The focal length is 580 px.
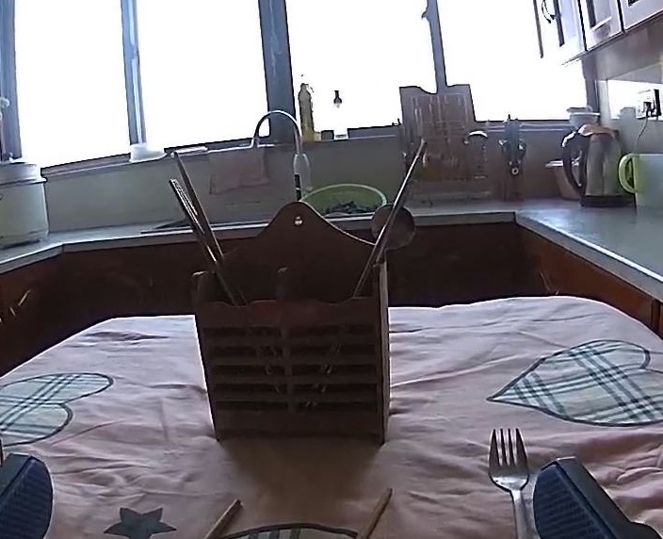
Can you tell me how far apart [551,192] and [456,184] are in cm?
37.3

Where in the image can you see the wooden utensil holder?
[292,347]

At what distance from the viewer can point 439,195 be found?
6.602ft

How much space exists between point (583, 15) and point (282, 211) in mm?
1489

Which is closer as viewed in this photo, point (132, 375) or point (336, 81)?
point (132, 375)

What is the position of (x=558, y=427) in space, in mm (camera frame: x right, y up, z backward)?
(183, -124, -425)

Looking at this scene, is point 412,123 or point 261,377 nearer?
point 261,377

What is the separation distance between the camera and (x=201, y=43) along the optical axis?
7.743 feet

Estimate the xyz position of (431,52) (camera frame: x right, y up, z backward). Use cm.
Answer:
(42.7, 90.3, -227.3)

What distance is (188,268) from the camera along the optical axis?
1.74m

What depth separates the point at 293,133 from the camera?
2.20m

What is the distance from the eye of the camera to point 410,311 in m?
0.83

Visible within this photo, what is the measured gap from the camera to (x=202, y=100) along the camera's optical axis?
240.4 cm

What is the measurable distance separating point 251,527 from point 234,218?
75.59 inches

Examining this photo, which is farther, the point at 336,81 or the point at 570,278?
the point at 336,81

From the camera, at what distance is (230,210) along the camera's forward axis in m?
2.23

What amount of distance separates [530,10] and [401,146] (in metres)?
0.83

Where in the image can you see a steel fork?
[523, 530]

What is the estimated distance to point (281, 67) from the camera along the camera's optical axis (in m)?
2.33
